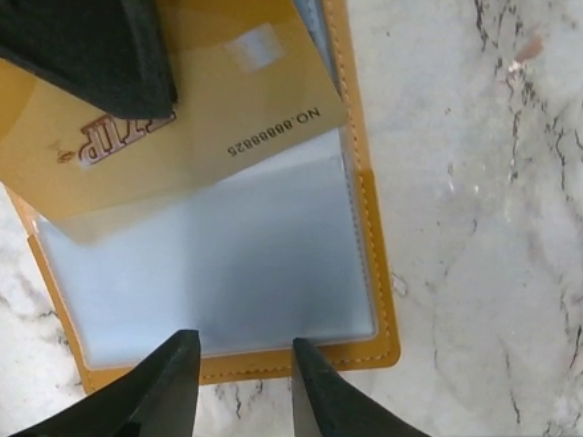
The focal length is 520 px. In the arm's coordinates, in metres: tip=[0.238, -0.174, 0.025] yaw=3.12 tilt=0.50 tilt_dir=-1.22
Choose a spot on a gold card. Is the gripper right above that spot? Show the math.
Gold card: at (257, 94)
Where the gripper would land: (250, 331)
Offset right in the picture: about 0.005 m
Offset up in the picture: about 0.070 m
Picture right, in the arm's axes = (cos(yaw), sin(yaw)) = (cos(3.12), sin(3.12)) = (-1.000, 0.022)
Picture up, in the arm's axes = (-sin(yaw), cos(yaw)) = (-0.022, -1.000)
Move = offset right * picture right + offset up * picture up = 0.005 * (-1.000, 0.022) + 0.070 * (-0.022, -1.000) = (-0.007, -0.070) m
New position = tip + move = (0.238, -0.174) + (-0.007, -0.070) = (0.231, -0.244) m
Distance to move = sqrt((-0.007)^2 + (-0.070)^2) = 0.070 m
Lined up (within 0.02 m)? 0.070 >= 0.02, so no
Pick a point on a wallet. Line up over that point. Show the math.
Wallet: at (261, 260)
Where the gripper would land: (250, 331)
Offset right in the picture: about 0.003 m
Offset up in the picture: about 0.024 m
Picture right, in the arm's axes = (cos(yaw), sin(yaw)) = (cos(3.12), sin(3.12)) = (-1.000, 0.022)
Picture up, in the arm's axes = (-sin(yaw), cos(yaw)) = (-0.022, -1.000)
Move = offset right * picture right + offset up * picture up = 0.003 * (-1.000, 0.022) + 0.024 * (-0.022, -1.000) = (-0.004, -0.024) m
New position = tip + move = (0.238, -0.174) + (-0.004, -0.024) = (0.234, -0.198) m
Distance to move = sqrt((-0.004)^2 + (-0.024)^2) = 0.024 m
Lined up before the move (within 0.02 m)? 0.024 >= 0.02, so no
